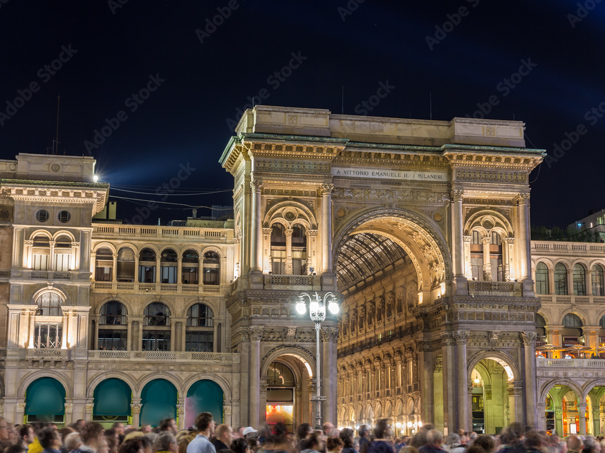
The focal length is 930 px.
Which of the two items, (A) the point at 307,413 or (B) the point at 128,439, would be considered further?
(A) the point at 307,413

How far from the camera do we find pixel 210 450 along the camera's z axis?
57.1 feet

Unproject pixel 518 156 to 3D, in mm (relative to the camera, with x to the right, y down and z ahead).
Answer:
(15909, -5176, 68373)

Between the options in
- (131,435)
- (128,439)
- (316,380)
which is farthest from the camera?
(316,380)

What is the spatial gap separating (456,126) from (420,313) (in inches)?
572

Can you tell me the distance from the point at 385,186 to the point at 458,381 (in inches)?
586

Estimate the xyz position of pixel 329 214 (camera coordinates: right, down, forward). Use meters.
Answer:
(1.91, -0.86, 65.74)

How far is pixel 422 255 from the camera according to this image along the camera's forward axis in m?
71.8

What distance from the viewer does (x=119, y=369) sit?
2529 inches

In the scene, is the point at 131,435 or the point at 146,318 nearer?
the point at 131,435

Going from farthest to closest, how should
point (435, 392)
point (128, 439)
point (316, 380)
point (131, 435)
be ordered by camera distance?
point (435, 392)
point (316, 380)
point (131, 435)
point (128, 439)

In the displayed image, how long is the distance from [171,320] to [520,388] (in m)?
26.3

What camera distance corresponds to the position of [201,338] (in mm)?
71220

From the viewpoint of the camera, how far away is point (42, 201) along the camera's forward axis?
215ft

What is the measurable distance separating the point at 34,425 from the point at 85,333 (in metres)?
40.2

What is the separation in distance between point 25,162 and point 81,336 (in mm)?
13159

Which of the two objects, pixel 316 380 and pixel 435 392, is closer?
pixel 316 380

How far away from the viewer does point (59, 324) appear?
64.4 m

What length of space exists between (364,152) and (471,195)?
8.77 m

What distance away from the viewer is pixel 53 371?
206 ft

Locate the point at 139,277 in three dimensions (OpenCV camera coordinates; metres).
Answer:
(-12.51, 3.95, 71.18)

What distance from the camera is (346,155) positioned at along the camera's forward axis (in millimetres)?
66987

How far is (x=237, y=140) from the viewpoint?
2597 inches
